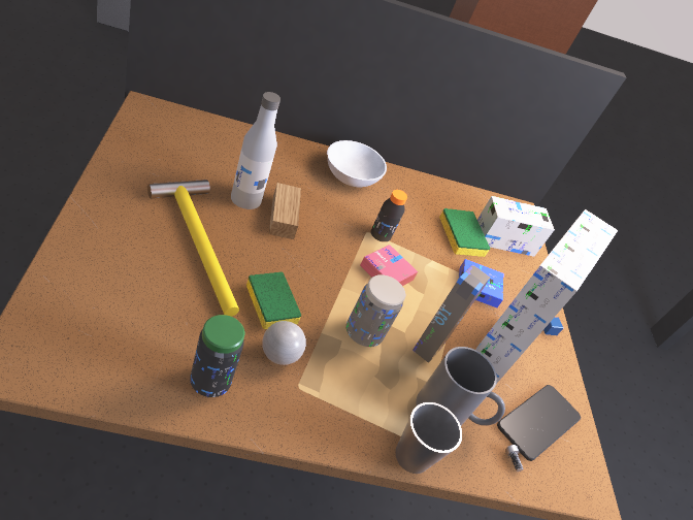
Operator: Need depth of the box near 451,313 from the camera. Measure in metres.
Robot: 0.97 meters
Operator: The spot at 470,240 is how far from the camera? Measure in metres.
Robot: 1.28 meters
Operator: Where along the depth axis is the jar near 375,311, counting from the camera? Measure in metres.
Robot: 0.96 meters
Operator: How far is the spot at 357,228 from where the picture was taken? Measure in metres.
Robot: 1.23 meters
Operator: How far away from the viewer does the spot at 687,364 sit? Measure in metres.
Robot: 2.61 meters
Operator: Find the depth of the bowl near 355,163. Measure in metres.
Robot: 1.37 meters
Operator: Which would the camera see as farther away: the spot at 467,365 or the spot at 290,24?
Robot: the spot at 290,24
